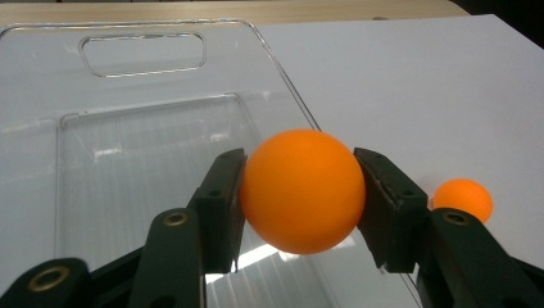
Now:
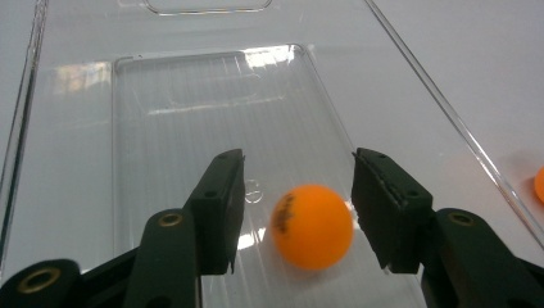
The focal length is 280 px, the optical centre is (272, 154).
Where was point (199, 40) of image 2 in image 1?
[143, 93]
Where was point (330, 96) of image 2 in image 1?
[262, 137]
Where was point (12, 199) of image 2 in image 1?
out of view
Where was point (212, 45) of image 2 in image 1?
[155, 98]
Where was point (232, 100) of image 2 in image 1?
[174, 146]
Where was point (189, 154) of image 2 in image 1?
[133, 198]
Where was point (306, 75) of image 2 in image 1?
[240, 119]
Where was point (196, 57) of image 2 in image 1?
[140, 109]
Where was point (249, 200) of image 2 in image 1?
hidden
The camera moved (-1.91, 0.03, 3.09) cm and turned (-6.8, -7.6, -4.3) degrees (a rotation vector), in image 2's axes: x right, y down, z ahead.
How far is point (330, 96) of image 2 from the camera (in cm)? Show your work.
Match in image 1: (262, 137)
Lens distortion: small
Corrected for the turn = (262, 137) rotated by (6.8, 7.6, 4.3) degrees = (302, 104)
Disparity in x = 302 − 330 = -28 px
Pixels from centre = 302 − 272 = 30 px
Depth = (focal length × move right − pixels from centre × move ahead) / disparity = (280 × (-1.91) − 30 × 3.09) / (-28) = (-534.8 − 92.7) / (-28) = -627.5 / (-28) = 22.4 cm
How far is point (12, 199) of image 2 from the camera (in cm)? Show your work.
Match in image 1: out of view, so can't triangulate
Depth ≈ 15.1 cm
